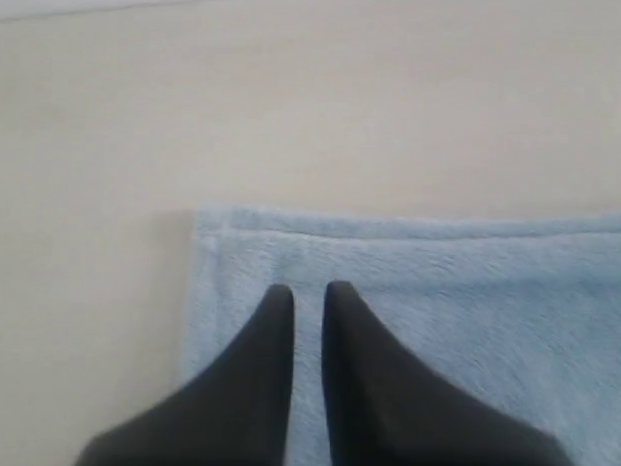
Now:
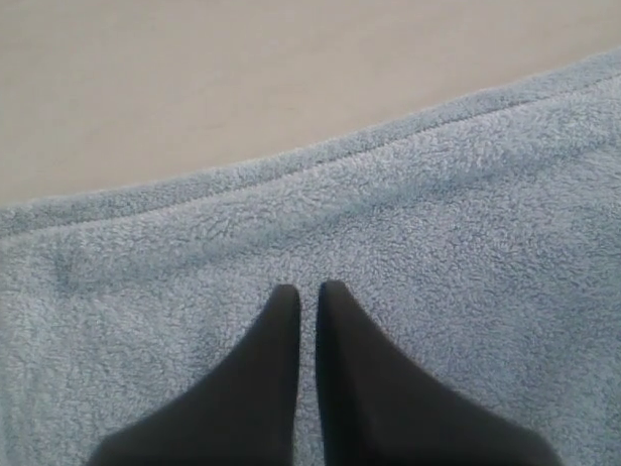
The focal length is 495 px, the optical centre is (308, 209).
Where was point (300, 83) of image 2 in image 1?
[489, 167]
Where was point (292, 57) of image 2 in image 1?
[485, 145]
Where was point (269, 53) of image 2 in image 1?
[466, 137]
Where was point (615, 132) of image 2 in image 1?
out of view
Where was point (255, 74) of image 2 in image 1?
[452, 150]
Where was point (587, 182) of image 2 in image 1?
out of view
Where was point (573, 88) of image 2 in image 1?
out of view
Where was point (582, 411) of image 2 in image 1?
out of view
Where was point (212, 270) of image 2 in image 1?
[401, 301]
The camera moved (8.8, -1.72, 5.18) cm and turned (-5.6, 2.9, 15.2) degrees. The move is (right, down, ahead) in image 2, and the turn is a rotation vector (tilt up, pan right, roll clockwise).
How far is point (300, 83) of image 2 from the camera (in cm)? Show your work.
In image 1: (489, 167)
Lens distortion: small
Without the rotation = (489, 167) rotated by (5.6, -2.9, -15.2) degrees = (441, 76)
Shift in x = 441 − 300 = 141 px
Pixels from centre = 441 − 308 = 133 px
Depth = (focal length × move right − pixels from centre × move ahead) / shift = (495 × 8.8 − 133 × 5.18) / 141 = (4356 − 688.94) / 141 = 3667.06 / 141 = 26.0 cm
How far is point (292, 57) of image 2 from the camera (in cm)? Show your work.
In image 1: (485, 145)
Lens distortion: small
Without the rotation = (485, 145) rotated by (5.6, -2.9, -15.2) degrees = (432, 55)
Shift in x = 432 − 292 = 140 px
Pixels from centre = 432 − 308 = 124 px
Depth = (focal length × move right − pixels from centre × move ahead) / shift = (495 × 8.8 − 124 × 5.18) / 140 = (4356 − 642.32) / 140 = 3713.68 / 140 = 26.5 cm
